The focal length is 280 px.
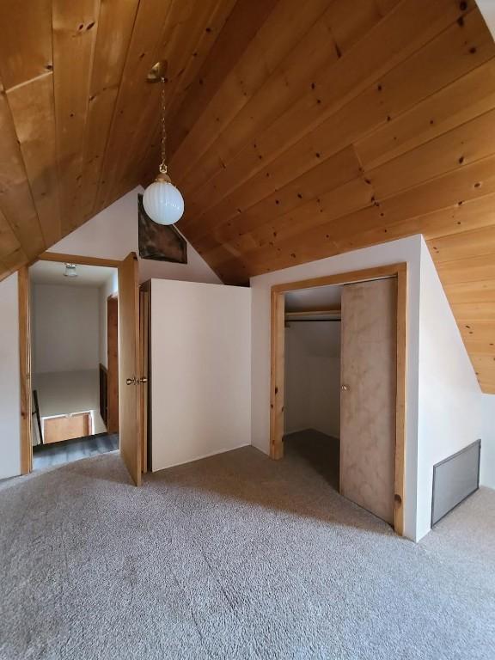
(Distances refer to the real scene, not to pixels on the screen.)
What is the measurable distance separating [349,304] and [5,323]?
10.2 ft

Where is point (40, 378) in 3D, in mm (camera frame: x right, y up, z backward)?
(-4544, -1068, -6246)

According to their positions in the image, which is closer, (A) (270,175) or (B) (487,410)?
(A) (270,175)

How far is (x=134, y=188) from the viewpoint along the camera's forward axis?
3.25m

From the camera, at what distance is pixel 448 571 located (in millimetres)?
1660

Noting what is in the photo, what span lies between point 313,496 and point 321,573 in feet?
2.54

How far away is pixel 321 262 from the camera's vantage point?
2.49 m

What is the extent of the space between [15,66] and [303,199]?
163 cm

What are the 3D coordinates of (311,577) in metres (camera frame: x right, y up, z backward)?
(0.36, -1.40, -1.60)

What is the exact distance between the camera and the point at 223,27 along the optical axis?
60.2 inches

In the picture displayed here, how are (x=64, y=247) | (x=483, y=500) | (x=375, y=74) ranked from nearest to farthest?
1. (x=375, y=74)
2. (x=483, y=500)
3. (x=64, y=247)

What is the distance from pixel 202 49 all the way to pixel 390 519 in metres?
3.30

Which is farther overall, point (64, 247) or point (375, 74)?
point (64, 247)

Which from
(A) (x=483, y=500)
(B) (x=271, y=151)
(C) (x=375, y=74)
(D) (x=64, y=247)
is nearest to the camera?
(C) (x=375, y=74)

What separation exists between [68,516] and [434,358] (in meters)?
2.90

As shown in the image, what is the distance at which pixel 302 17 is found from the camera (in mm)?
1268

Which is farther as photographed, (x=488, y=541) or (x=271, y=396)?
(x=271, y=396)

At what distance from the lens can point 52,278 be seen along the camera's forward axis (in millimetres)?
5570

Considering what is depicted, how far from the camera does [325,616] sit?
1.39m

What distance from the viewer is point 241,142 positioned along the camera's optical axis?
1.96m

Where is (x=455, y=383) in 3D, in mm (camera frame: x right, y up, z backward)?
(1646, -424, -2244)

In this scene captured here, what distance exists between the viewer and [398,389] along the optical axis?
1.94 meters

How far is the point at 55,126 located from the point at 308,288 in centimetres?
205
